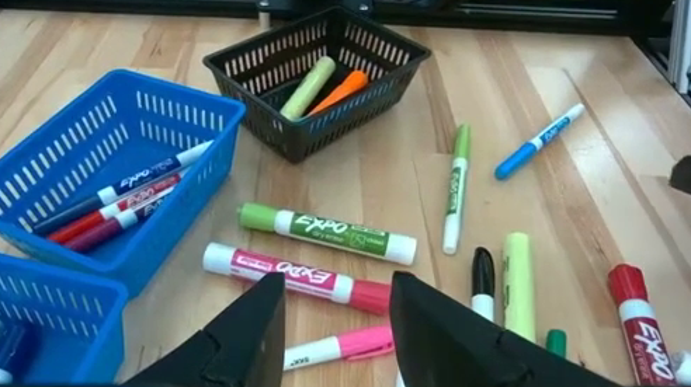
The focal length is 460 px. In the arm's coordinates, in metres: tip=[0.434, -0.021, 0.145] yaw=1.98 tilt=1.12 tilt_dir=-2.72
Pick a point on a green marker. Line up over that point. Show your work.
Green marker: at (325, 233)
Spot straight below the gripper: below the image
Error right in the image ≈ 0.004 m
Error up in the image ≈ 0.137 m
Image right, in the arm's axes = (cos(yaw), sin(yaw)) = (cos(1.98), sin(1.98)) = (-0.398, 0.917)
Image up, in the arm's axes = (-sin(yaw), cos(yaw)) = (-0.917, -0.398)
Move = error right × image right + error up × image up = 0.004 × (-0.398, 0.917) + 0.137 × (-0.917, -0.398) = (-0.127, -0.051) m
Goal = tip + move = (0.434, -0.021) + (-0.127, -0.051) = (0.307, -0.072) m
Distance to move = √((-0.127)² + (-0.051)²) = 0.137 m
Lined up to begin with (within 0.02 m)? 0.137 ≥ 0.02, so no
